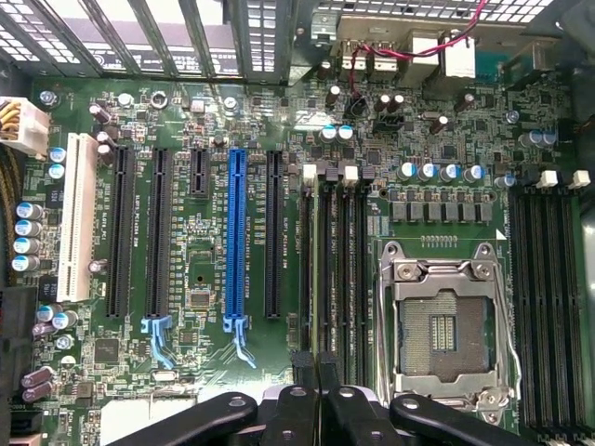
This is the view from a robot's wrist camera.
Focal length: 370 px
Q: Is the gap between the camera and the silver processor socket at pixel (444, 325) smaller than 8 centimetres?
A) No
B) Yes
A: A)
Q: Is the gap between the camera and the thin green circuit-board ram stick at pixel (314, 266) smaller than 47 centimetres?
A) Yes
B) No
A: A)
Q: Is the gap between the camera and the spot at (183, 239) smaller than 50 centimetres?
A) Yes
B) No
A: A)
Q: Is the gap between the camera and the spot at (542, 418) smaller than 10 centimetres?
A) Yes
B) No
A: B)
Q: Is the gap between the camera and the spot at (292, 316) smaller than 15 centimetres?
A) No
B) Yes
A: A)
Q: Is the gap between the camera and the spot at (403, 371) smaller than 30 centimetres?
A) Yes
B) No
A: A)
